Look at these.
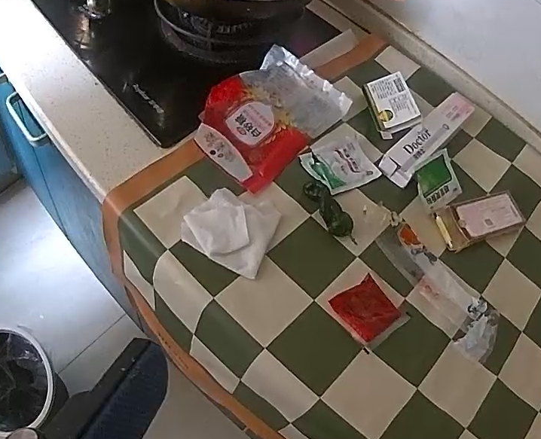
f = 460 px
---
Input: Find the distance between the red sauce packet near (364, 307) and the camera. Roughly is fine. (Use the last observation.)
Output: 50 cm
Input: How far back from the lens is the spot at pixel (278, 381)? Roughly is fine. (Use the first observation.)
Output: 46 cm
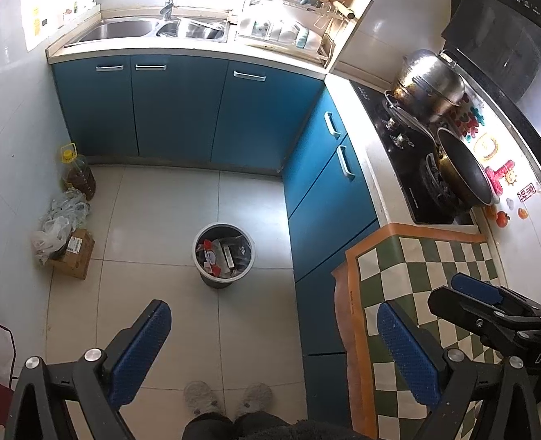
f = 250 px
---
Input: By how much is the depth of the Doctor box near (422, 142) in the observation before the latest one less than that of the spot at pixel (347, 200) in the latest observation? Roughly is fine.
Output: 14 cm
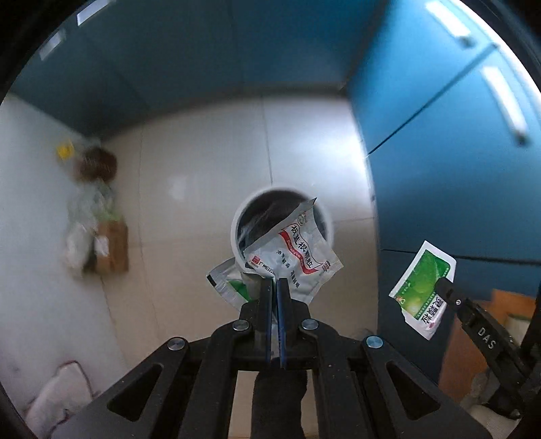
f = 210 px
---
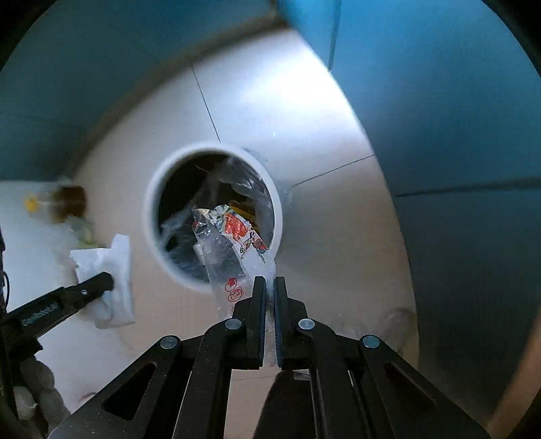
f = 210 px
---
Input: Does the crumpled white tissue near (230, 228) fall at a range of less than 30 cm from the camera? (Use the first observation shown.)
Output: no
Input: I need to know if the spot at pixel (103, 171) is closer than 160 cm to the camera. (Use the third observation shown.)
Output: yes
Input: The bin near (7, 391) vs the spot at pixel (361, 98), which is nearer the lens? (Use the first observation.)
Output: the spot at pixel (361, 98)
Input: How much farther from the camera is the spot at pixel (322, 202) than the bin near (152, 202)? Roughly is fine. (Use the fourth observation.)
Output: 21 cm
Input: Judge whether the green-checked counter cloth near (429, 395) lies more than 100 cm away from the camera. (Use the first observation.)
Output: no
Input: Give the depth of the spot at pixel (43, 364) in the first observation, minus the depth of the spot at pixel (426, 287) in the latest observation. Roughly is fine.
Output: 56 cm
